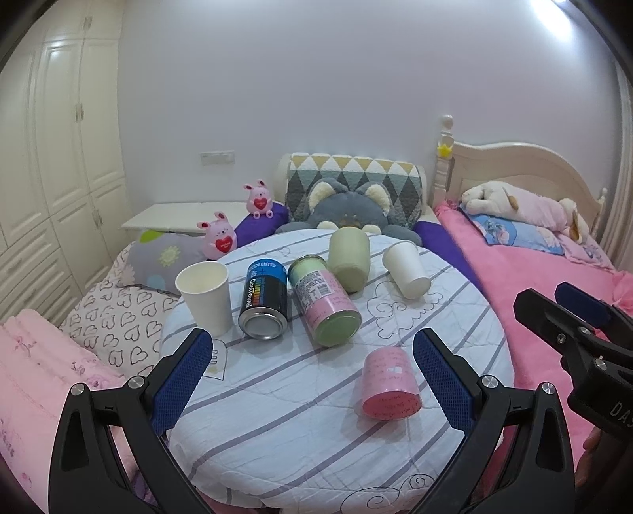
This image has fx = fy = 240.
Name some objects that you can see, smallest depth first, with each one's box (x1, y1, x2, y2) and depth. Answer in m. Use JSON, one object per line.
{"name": "pink paper cup", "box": [361, 347, 422, 421], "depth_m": 0.194}
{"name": "pink and green can", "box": [288, 255, 362, 347], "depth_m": 0.283}
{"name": "black and blue can", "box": [238, 258, 288, 340], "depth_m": 0.290}
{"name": "white paper cup", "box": [175, 261, 233, 337], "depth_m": 0.317}
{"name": "light green cup", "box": [328, 227, 370, 293], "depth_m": 0.392}
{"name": "white paper cup", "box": [382, 240, 431, 299], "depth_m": 0.395}
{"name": "pink pig plush toy", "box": [197, 212, 237, 261], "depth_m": 0.705}
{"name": "blue pillow", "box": [235, 202, 289, 248], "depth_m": 0.926}
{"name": "pink pig plush toy", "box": [244, 180, 273, 219], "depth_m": 1.004}
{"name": "gray floral pillow", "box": [117, 230, 207, 295], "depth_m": 1.019}
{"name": "gray plush toy", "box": [276, 178, 421, 246], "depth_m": 1.032}

